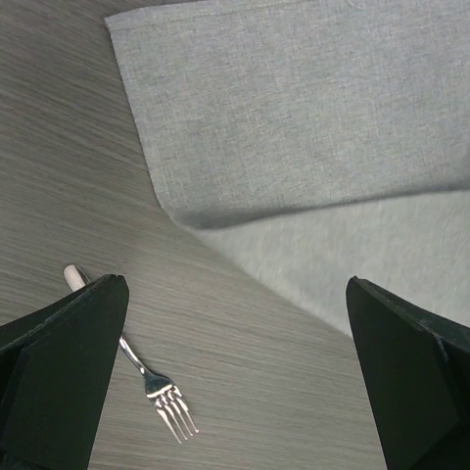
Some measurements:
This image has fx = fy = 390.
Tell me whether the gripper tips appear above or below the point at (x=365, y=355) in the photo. above
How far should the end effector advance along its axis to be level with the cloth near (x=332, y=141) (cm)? 17.6 centimeters
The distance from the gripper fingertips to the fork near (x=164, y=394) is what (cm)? 20.5 centimeters
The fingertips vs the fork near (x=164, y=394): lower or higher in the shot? higher
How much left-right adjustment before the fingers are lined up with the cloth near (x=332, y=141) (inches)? right by 3.0 inches
